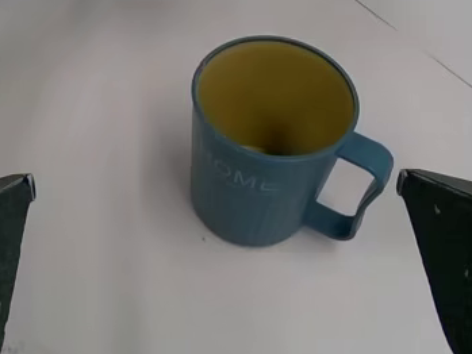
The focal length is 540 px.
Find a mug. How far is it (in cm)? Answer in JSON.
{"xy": [263, 181], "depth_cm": 24.3}
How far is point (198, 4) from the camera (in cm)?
44.4
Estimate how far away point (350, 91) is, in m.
0.248
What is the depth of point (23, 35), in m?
0.408
